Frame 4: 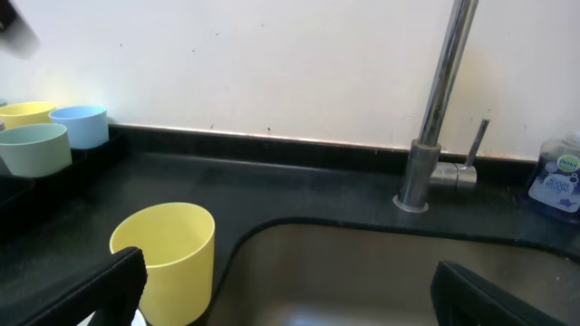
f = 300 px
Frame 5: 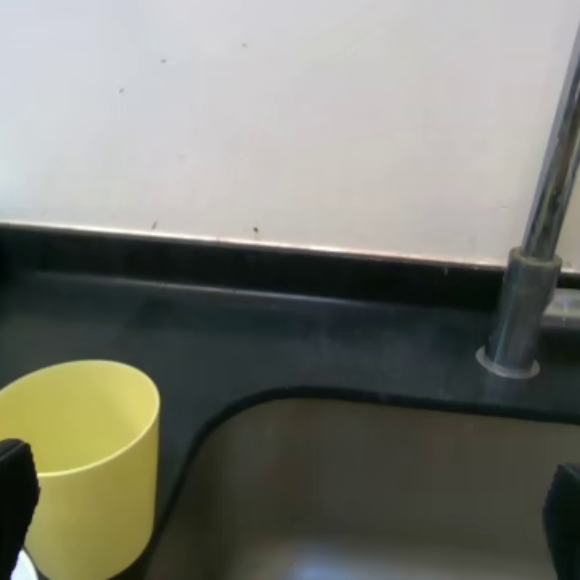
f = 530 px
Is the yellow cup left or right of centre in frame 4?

left

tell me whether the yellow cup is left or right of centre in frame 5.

left

